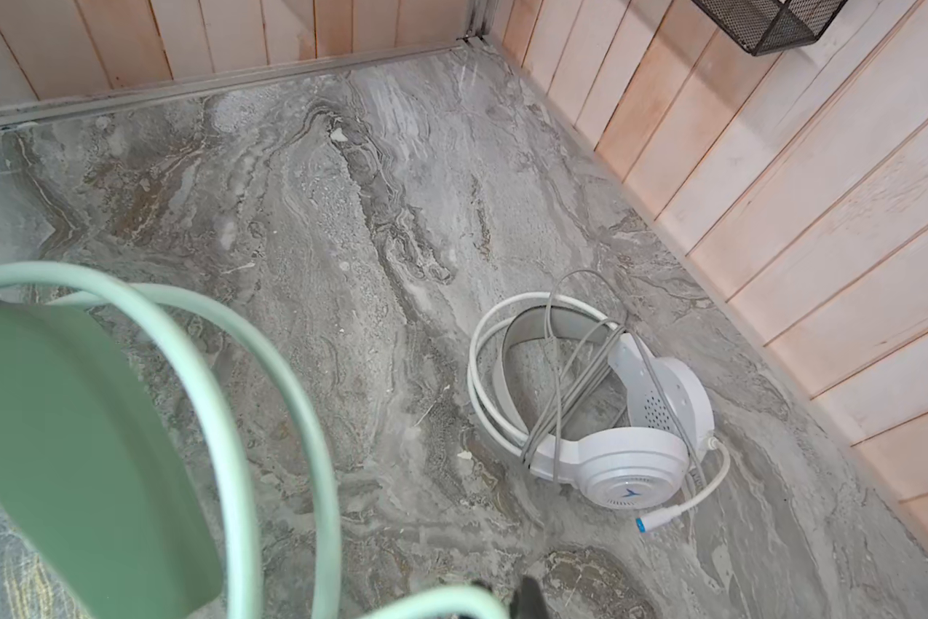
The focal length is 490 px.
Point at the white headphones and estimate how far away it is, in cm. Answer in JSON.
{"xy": [629, 467], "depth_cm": 37.3}
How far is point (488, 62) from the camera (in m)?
0.734
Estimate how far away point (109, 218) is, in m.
0.458
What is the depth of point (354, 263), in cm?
50.1
